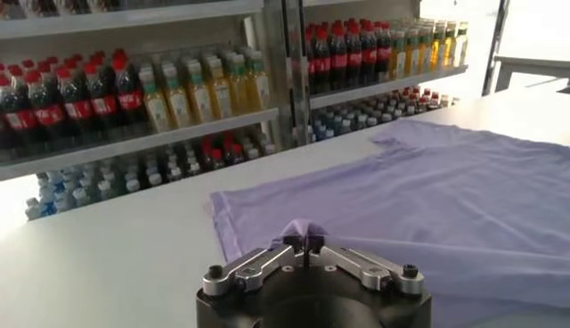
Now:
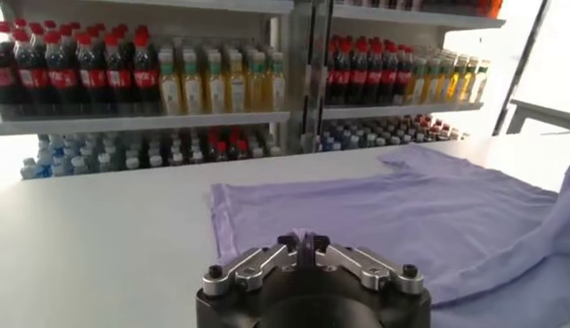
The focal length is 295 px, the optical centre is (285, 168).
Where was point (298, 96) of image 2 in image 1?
[283, 91]
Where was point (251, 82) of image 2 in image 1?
[235, 85]
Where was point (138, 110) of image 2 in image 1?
[128, 133]
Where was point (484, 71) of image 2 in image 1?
[464, 33]
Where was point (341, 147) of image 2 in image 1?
[334, 133]
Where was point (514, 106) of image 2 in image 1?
[498, 63]
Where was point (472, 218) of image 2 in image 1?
[467, 182]
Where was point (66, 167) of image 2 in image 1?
[68, 200]
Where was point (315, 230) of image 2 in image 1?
[316, 220]
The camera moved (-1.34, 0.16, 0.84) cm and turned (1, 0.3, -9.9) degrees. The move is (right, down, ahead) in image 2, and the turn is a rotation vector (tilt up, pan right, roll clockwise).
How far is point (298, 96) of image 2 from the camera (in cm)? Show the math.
Same point in image 1: (283, 91)
Lens distortion: small
Without the rotation = (283, 91) rotated by (-1, -0.3, 9.9) degrees = (294, 97)
Parallax in x = 294 - 298 = -4 px, too small to triangulate
Estimated depth: about 100.7 cm
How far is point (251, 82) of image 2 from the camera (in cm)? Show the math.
Same point in image 1: (235, 85)
Lens distortion: small
Without the rotation = (235, 85) rotated by (-1, -0.3, 9.9) degrees = (248, 83)
Parallax in x = 248 - 251 = -3 px, too small to triangulate
Estimated depth: about 100.4 cm
